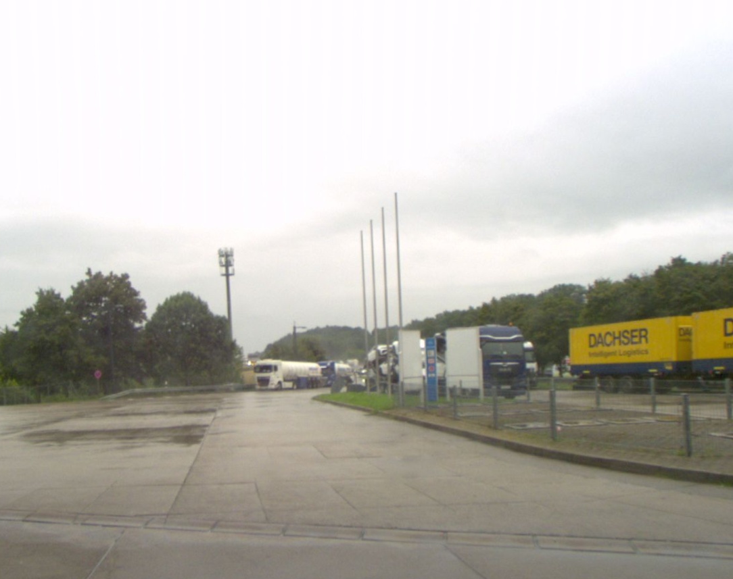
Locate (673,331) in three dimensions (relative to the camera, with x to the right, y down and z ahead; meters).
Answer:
(14.64, 2.33, 33.91)

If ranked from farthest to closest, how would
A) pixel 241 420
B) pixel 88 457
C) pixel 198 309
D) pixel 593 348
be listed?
1. pixel 198 309
2. pixel 593 348
3. pixel 241 420
4. pixel 88 457

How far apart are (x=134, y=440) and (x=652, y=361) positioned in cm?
2839

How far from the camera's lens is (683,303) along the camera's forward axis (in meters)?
55.0

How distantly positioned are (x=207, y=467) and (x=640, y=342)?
3058cm

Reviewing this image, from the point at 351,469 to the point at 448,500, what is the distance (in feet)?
9.00

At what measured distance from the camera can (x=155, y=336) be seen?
191 ft

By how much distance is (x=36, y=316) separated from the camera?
49.7 m

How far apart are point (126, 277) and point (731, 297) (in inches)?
2050

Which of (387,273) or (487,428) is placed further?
(387,273)

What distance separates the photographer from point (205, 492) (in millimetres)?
8268

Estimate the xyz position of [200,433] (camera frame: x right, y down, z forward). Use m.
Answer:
(-4.79, 4.05, 16.62)

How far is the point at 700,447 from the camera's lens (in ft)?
37.3

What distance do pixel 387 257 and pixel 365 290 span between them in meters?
5.14

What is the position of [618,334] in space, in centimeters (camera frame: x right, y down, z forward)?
(1338, 271, 3737)

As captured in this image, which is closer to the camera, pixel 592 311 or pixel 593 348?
pixel 593 348

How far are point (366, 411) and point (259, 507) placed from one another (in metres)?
17.5

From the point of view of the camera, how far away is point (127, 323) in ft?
183

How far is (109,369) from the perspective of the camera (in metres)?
57.7

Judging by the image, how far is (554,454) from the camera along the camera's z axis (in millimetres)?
11061

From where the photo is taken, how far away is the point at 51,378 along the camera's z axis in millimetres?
50986

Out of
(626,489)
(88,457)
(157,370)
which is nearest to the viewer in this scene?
(626,489)

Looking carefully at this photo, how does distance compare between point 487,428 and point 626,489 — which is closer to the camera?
point 626,489
